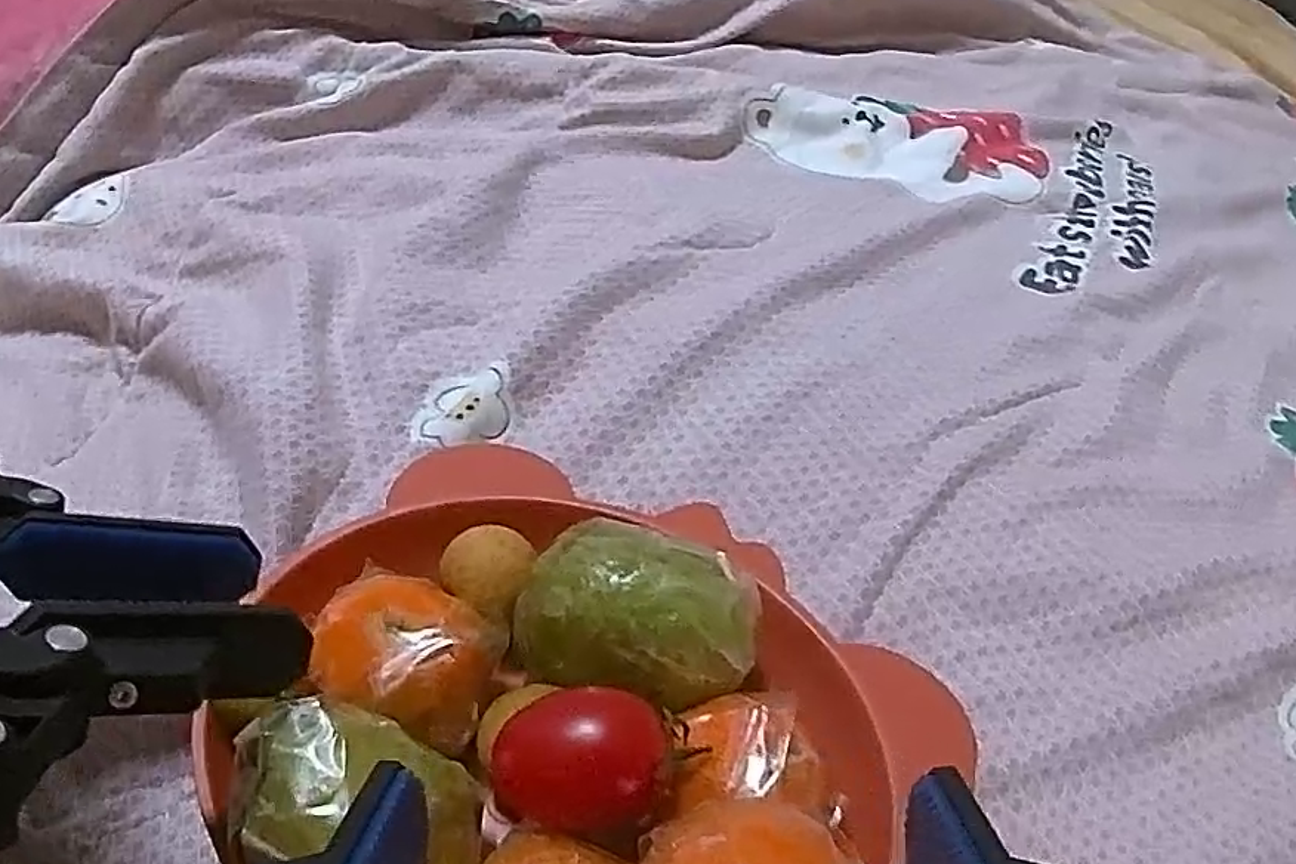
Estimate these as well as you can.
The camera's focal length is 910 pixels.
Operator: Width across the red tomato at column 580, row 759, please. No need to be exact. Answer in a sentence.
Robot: The width across the red tomato at column 580, row 759 works out to 3 centimeters.
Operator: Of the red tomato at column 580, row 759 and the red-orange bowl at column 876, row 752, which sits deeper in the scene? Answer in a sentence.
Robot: Checking the red tomato at column 580, row 759 against the red-orange bowl at column 876, row 752, the farther from the camera turns out to be the red-orange bowl.
